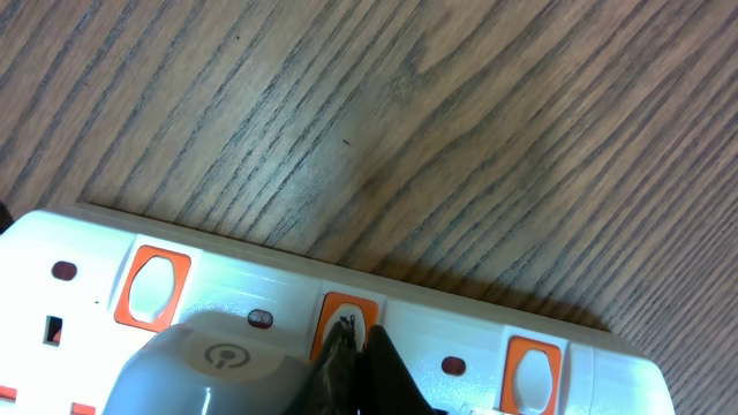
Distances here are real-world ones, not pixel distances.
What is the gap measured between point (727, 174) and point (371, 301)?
4.95 inches

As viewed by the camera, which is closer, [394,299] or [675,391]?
[394,299]

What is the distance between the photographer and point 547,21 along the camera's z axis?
119 millimetres

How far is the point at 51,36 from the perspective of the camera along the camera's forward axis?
0.121 metres

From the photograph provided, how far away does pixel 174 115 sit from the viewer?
0.123m

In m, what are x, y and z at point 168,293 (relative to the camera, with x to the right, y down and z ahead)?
(-0.055, 0.024, 0.104)

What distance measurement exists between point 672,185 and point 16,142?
22.0 cm

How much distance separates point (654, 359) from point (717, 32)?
11.1 centimetres

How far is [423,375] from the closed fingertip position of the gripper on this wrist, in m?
0.023

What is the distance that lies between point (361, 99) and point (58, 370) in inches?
4.74

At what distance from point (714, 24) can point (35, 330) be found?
0.227 meters

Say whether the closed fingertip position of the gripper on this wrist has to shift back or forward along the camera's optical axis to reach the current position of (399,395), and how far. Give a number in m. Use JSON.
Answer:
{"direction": "back", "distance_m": 0.036}

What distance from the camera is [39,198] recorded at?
4.97 inches

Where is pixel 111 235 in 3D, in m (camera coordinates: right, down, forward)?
(-0.072, 0.009, 0.106)

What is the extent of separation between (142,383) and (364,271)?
0.070 metres

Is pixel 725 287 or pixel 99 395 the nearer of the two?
pixel 99 395

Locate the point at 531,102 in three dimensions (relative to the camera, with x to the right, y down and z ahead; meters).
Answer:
(0.054, -0.034, 0.121)

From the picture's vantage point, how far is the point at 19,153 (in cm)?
12.5

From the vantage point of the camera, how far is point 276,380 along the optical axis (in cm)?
7.8

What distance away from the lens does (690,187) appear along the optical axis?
0.407 ft

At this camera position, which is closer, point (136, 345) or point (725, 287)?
point (136, 345)

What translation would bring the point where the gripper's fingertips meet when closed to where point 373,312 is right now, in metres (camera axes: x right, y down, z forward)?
(0.002, -0.004, 0.012)

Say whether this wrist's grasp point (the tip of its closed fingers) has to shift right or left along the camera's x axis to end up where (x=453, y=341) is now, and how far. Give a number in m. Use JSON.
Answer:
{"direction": "right", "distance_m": 0.025}

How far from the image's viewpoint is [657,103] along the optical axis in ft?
0.398

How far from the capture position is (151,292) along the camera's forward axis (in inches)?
4.09
